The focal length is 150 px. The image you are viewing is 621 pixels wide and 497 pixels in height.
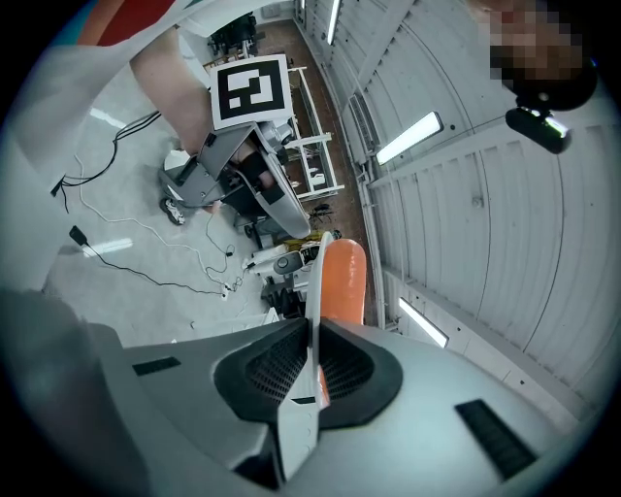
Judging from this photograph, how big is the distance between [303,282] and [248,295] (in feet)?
3.014

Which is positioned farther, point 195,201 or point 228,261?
point 228,261

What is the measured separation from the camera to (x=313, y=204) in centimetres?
310.0

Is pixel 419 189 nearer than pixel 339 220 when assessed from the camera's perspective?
Yes

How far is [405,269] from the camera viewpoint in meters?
2.653

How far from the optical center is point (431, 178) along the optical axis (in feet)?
4.895

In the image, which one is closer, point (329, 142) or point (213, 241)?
point (213, 241)

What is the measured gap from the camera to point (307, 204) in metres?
3.088

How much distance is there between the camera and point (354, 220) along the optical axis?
10.674 feet

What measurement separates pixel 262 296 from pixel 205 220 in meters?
1.835

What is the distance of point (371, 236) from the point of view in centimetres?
300.1

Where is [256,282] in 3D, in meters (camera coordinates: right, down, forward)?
(-1.060, 0.665, 2.700)

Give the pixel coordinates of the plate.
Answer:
(312, 292)

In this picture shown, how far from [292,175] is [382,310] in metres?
3.699

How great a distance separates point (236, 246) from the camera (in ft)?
7.357

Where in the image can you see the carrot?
(342, 282)

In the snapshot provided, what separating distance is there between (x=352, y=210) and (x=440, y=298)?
2.401 meters

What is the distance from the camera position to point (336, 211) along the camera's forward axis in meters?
3.185

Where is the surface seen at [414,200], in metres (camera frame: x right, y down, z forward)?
(1.590, -0.741, 1.944)
